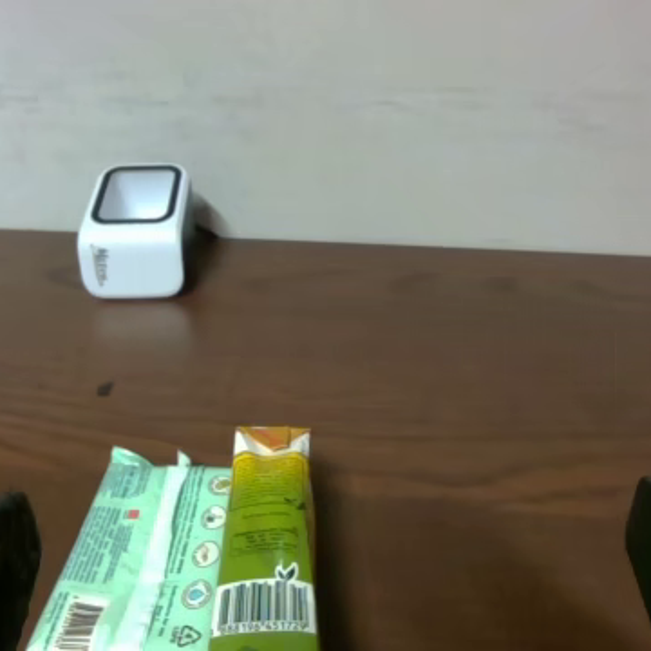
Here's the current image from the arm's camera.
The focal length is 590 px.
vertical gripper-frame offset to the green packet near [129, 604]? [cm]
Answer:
13.5 down
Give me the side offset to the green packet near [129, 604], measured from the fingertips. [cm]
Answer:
8.0 to the left
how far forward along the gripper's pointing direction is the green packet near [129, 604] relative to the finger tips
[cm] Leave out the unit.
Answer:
9.8
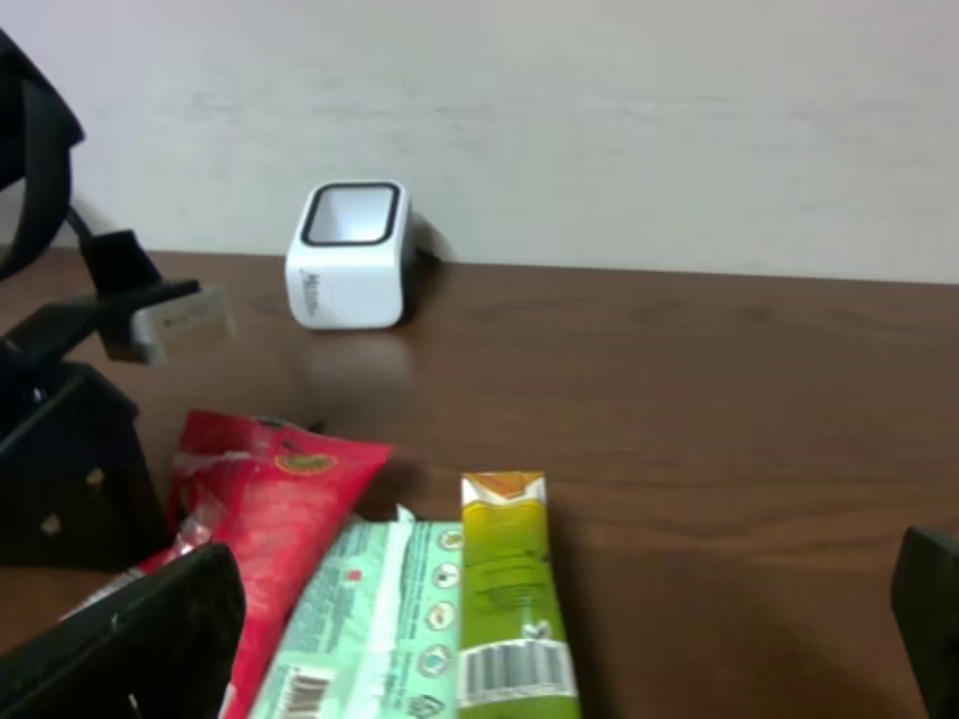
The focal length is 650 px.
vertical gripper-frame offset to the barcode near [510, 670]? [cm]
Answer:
10.1 down
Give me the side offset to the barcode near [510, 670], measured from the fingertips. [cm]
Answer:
1.4 to the left
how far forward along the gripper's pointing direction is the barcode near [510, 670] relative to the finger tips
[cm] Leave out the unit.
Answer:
7.1
